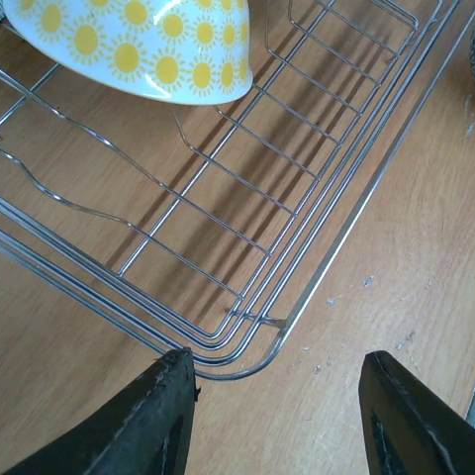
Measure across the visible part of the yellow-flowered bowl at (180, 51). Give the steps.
Physical span: about 9.1 cm
Edges: (42, 52), (247, 52)
Apparent span = 247 - 42 = 205 px
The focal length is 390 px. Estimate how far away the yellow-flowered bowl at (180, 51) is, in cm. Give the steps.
Distance = focal length * physical span / apparent span = 390 * 9.1 / 205 = 17.3 cm
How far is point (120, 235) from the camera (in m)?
0.241
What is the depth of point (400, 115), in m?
0.302
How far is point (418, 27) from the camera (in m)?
0.329
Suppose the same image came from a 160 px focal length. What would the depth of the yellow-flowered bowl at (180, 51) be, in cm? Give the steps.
Distance = focal length * physical span / apparent span = 160 * 9.1 / 205 = 7.1 cm
